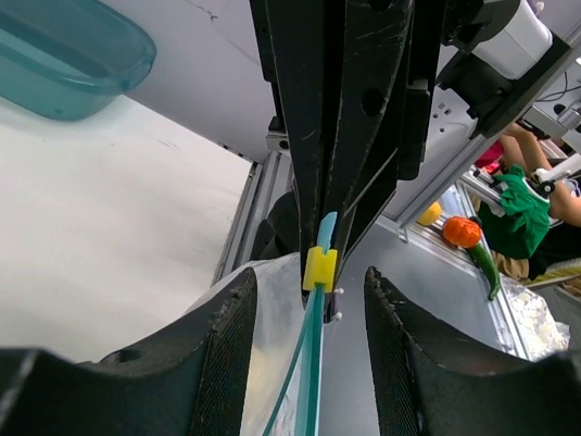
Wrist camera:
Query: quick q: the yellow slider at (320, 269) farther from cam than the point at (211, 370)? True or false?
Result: True
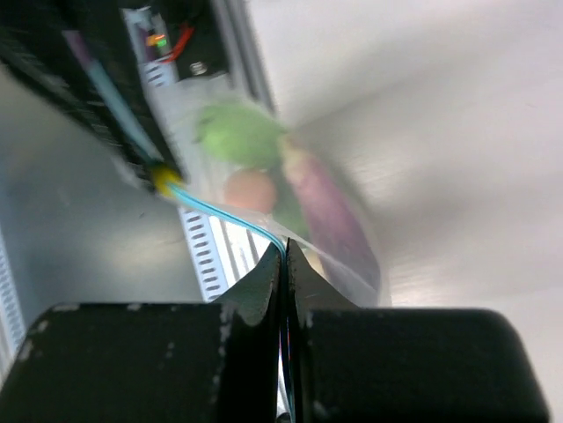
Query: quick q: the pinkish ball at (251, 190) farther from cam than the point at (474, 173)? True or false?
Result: True
